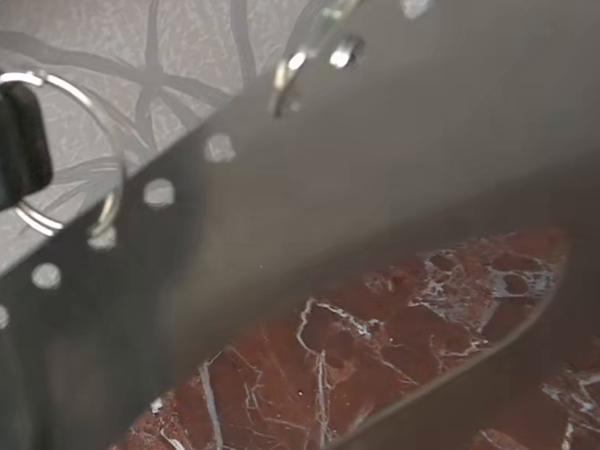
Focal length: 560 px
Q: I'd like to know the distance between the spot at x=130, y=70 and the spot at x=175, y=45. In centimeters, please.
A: around 6.7 cm
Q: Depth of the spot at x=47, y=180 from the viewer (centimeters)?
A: around 7.7 cm
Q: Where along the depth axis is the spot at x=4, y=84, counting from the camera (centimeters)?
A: around 7.0 cm
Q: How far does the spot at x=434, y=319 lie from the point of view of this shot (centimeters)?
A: around 53.0 cm
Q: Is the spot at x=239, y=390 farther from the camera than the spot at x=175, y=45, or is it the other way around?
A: the spot at x=175, y=45
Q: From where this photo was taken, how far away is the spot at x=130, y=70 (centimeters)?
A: around 68.3 cm
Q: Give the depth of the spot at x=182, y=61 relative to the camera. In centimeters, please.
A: around 72.3 cm
